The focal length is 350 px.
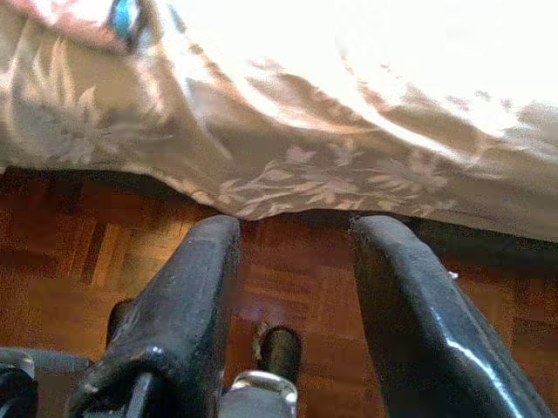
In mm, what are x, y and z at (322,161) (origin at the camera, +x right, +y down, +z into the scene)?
(50, -48, 376)

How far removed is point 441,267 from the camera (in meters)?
0.068

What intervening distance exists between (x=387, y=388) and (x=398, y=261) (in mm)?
28

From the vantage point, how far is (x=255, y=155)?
374 millimetres

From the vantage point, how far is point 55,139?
39.0 cm

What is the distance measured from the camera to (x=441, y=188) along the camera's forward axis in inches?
15.42

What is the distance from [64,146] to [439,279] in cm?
45.1

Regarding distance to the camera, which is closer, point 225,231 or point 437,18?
point 225,231

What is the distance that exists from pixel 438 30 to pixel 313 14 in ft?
0.383

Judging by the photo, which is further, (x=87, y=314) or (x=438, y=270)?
(x=87, y=314)

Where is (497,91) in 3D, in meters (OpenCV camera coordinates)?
(0.203, -0.105, 0.312)

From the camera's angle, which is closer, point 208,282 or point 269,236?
point 208,282

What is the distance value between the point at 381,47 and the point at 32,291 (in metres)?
0.767

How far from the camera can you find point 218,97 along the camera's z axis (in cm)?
32.3

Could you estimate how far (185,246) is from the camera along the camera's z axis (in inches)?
2.98

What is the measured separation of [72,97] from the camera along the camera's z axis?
0.327m

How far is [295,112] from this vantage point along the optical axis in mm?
326

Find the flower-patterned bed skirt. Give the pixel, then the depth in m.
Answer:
[288,166], 0.389 m
